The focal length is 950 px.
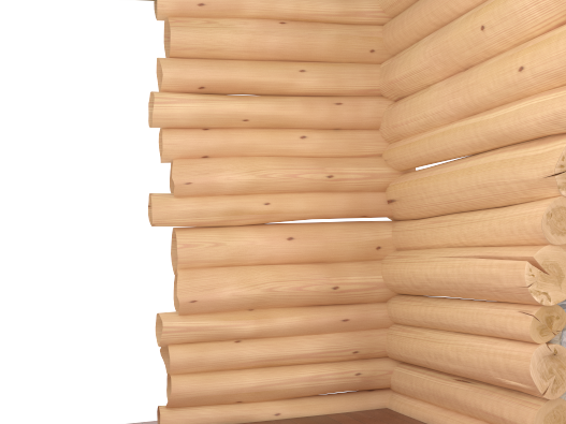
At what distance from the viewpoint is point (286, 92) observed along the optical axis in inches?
386

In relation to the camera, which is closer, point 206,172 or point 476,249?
point 476,249

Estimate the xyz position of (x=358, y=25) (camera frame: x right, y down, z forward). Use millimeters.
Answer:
(793, -1968, 10051)

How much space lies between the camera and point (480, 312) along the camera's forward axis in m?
7.82

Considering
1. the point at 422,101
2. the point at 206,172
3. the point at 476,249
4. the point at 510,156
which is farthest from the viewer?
the point at 206,172

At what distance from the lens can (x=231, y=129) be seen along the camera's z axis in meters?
9.68

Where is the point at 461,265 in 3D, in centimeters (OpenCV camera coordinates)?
(151, 45, 796)

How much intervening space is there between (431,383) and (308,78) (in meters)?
3.31

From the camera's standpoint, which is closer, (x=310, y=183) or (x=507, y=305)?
(x=507, y=305)

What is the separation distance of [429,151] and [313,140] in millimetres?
1425

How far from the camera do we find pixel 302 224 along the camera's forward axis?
391 inches

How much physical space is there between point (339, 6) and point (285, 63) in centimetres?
84

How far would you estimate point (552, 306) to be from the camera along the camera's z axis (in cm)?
703

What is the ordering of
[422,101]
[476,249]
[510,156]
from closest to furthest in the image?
[510,156] → [476,249] → [422,101]

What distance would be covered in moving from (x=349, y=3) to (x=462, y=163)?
2.56m

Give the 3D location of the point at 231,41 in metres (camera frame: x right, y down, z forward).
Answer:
(-0.50, -1.69, 9.60)

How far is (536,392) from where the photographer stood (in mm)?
6976

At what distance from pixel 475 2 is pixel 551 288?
2.61 metres

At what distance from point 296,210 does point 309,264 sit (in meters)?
0.57

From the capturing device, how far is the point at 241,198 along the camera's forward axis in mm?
9662

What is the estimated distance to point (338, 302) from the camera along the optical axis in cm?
984

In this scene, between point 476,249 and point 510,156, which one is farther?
point 476,249

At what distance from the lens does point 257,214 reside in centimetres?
970
